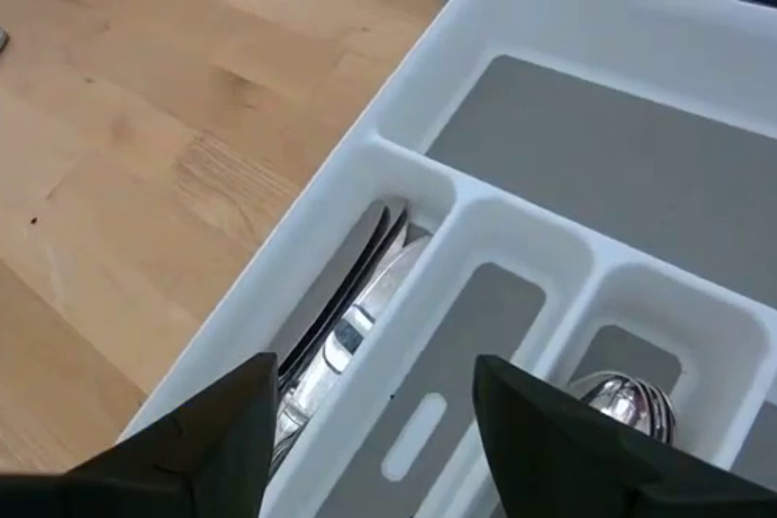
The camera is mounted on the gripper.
Prompt: Does forward motion of 0.1 metres put the gripper's fingertips on the far side of the point level with the silverware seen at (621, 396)?
Response: Yep

Prompt: The cutlery tray seen at (590, 133) is fixed in place. Closer to the camera or farther from it: which way does the silverware have to go to reach it?
Response: Farther

Prompt: Would the fingers be to the right of the cutlery tray seen at (590, 133) in this picture?
Response: Nope

Prompt: Which direction must the silverware be moved, horizontally, to be centred in the photograph?
Response: Left

Prompt: If the cutlery tray seen at (590, 133) were slid to the silverware, which way would it move in the image, down or up?
Response: Down

